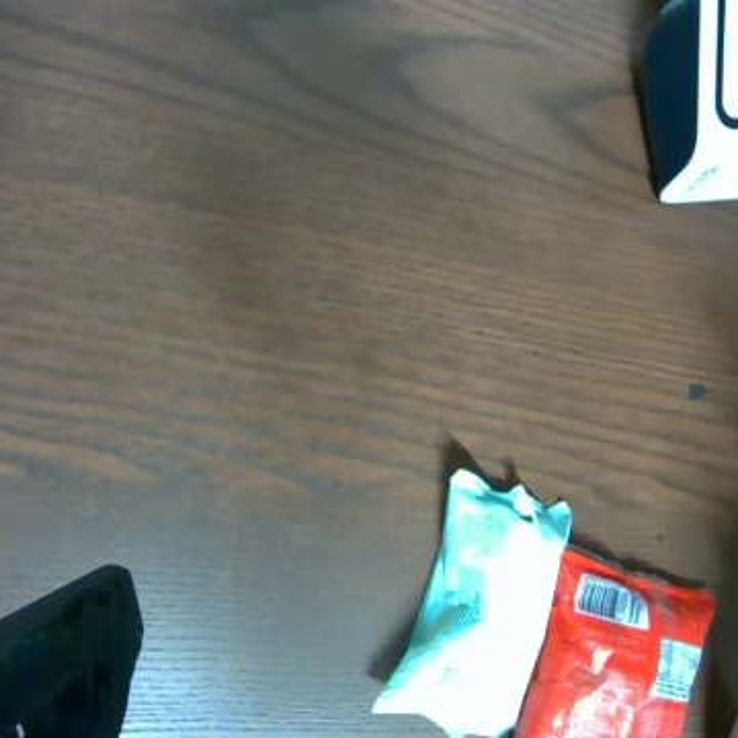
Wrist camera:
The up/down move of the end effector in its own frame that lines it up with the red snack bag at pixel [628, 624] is 21.2 centimetres down.
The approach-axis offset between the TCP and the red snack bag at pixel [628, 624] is 19.4 centimetres.
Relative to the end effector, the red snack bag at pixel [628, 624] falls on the right.
